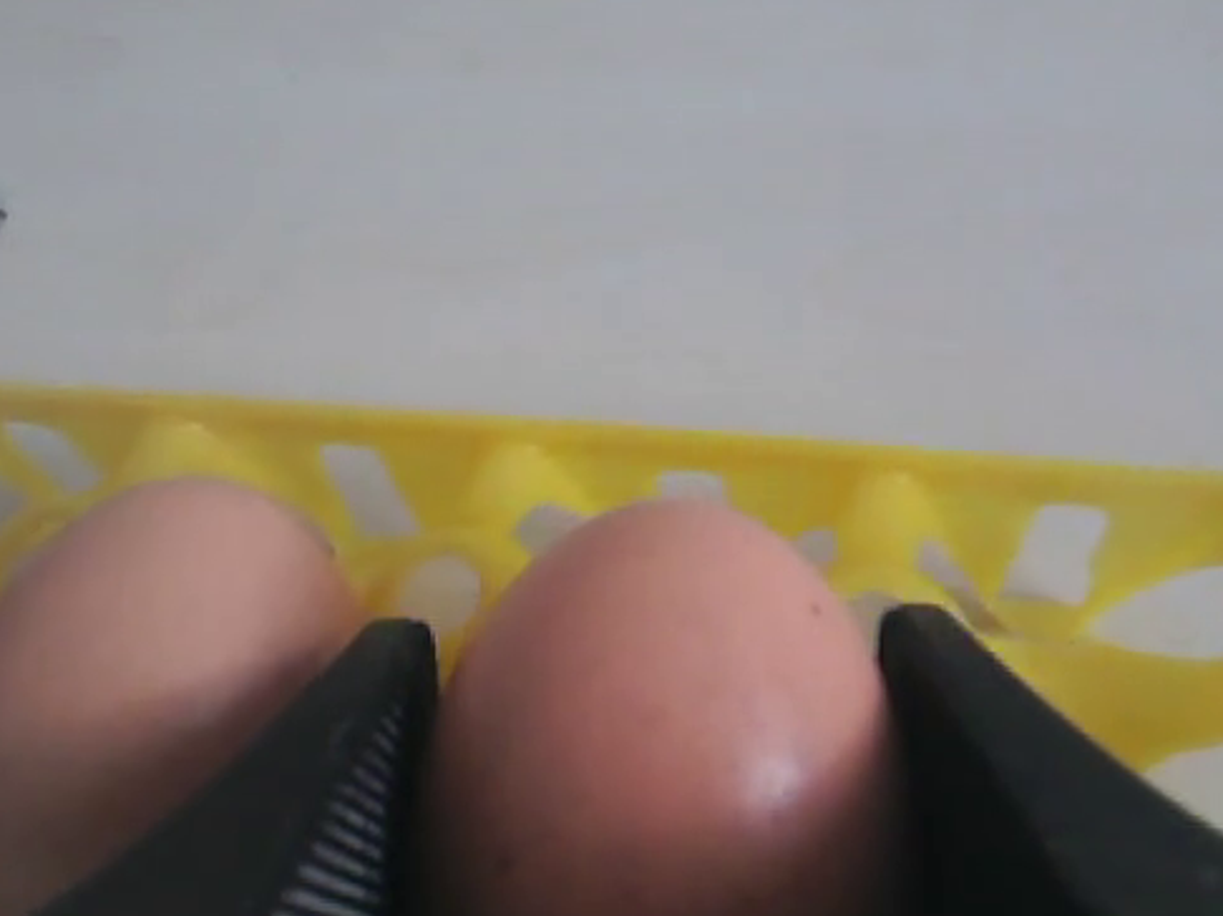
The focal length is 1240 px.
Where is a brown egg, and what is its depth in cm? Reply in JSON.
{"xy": [668, 788], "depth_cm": 9.0}
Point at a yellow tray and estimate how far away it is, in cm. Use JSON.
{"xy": [1108, 534], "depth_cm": 17.2}
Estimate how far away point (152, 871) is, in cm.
7.6
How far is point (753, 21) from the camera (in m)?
0.232
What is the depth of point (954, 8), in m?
0.228
